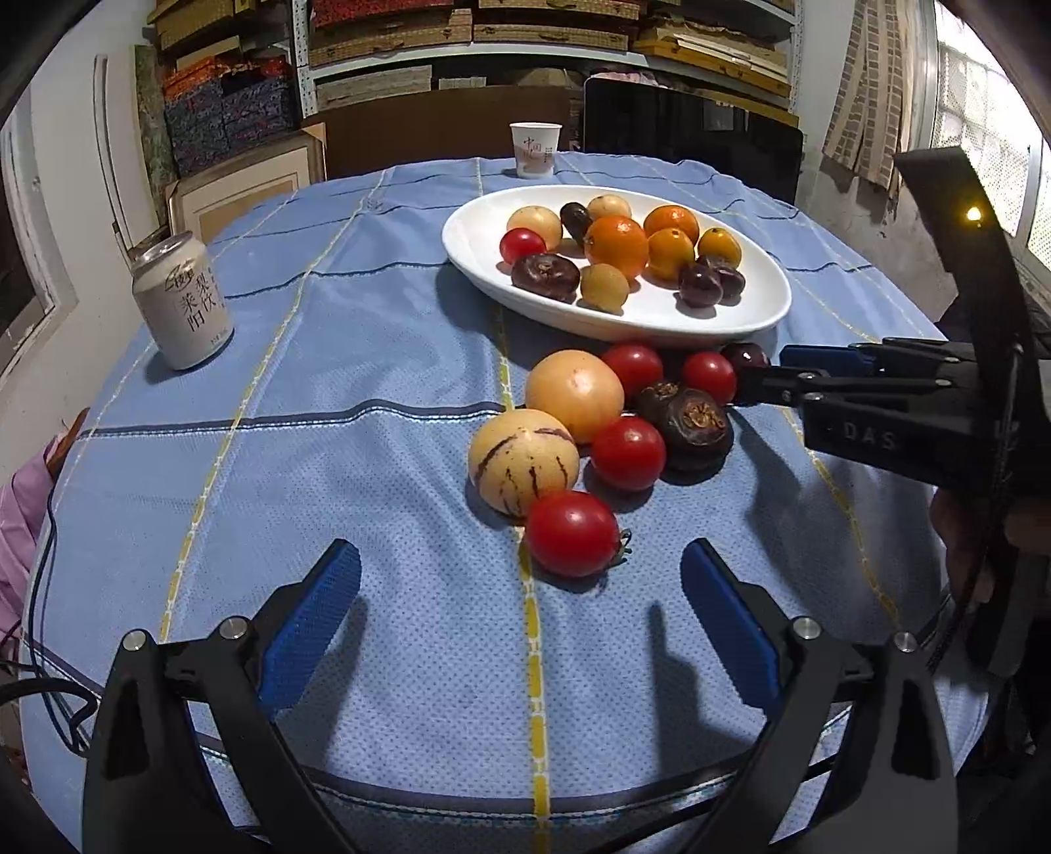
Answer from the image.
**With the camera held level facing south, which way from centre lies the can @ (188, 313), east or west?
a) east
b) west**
a

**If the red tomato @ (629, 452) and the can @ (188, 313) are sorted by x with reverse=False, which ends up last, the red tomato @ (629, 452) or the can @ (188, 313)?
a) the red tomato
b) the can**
a

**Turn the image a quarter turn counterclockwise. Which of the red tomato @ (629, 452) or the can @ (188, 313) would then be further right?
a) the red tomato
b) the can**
a

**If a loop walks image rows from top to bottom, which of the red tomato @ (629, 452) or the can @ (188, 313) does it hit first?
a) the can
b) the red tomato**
a

